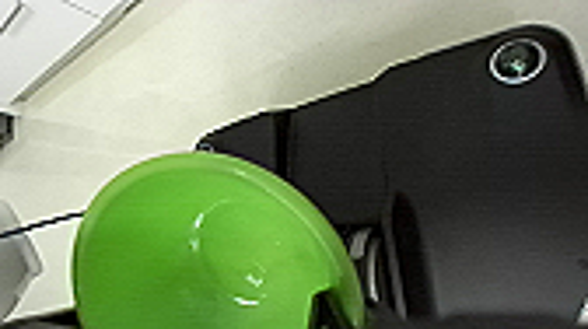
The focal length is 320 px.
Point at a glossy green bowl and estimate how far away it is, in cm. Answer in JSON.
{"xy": [211, 246], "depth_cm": 16.2}
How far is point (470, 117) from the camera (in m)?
0.396
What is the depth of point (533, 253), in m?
0.348
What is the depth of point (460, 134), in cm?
39.8
